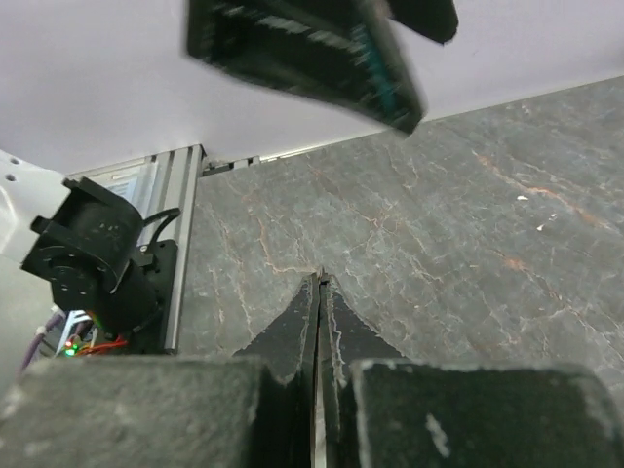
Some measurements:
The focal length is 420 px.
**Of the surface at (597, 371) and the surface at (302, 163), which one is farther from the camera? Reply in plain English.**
The surface at (302, 163), it's more distant.

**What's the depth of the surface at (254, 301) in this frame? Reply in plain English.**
Somewhere near 425 millimeters.

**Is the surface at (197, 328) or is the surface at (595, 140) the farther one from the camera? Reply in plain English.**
the surface at (595, 140)

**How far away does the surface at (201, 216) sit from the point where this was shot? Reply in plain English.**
It's roughly 536 millimeters from the lens.

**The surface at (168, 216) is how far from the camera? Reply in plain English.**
It's 523 millimeters away.

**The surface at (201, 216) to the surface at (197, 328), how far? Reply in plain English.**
168 millimeters

